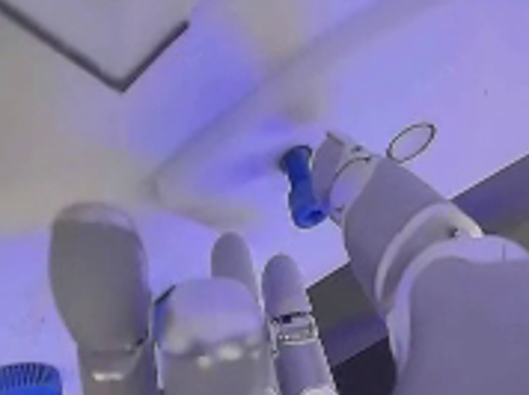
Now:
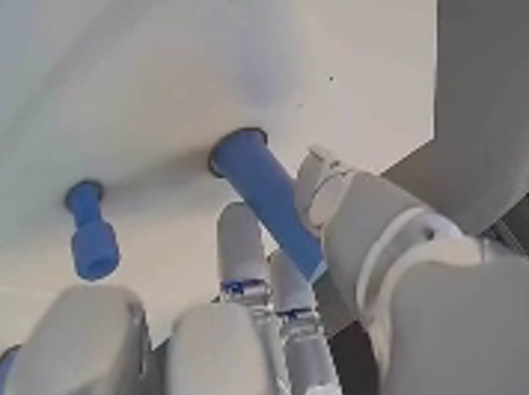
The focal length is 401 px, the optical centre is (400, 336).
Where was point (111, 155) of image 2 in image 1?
[315, 131]
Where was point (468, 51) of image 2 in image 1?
out of view
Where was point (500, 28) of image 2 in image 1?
out of view
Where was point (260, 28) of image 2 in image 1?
[447, 49]
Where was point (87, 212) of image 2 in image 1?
[294, 175]
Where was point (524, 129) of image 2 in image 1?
out of view
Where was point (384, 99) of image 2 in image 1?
[511, 114]
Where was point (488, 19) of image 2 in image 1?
out of view
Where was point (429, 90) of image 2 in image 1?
out of view
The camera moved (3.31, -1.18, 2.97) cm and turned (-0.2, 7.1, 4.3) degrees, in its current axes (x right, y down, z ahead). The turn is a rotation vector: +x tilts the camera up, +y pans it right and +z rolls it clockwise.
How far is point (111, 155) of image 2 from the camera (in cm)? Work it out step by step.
Match in image 1: (315, 131)
Lens distortion: too large to triangulate
Estimated depth ≈ 9.1 cm
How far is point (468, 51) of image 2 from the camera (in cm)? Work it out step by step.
Match in image 1: out of view, so can't triangulate
Estimated depth ≈ 16.8 cm
